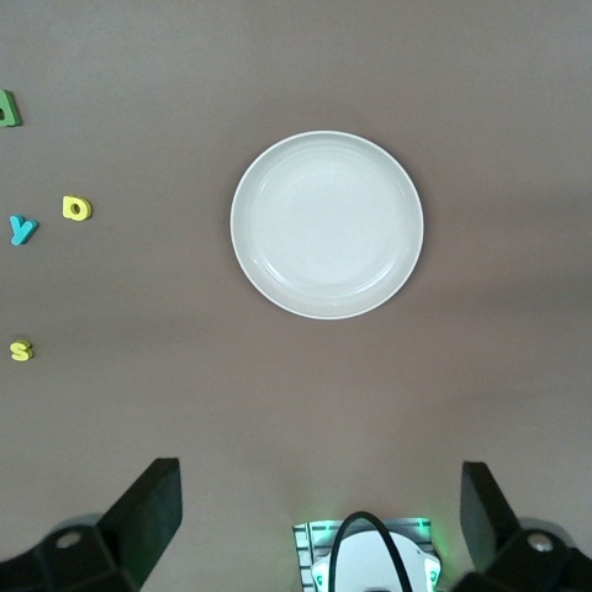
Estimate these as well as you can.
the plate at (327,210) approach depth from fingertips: 35.4 cm.
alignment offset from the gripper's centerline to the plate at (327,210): Left by 1.7 cm, then up by 11.2 cm.
